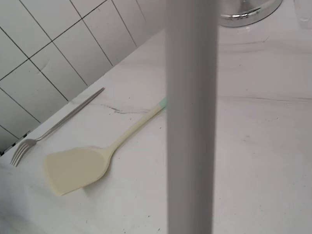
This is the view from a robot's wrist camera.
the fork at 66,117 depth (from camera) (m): 0.57
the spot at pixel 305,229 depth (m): 0.25
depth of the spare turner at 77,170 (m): 0.42
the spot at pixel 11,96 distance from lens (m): 0.62
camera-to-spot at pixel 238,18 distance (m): 0.51
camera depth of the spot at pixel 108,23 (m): 0.66
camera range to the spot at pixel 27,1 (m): 0.56
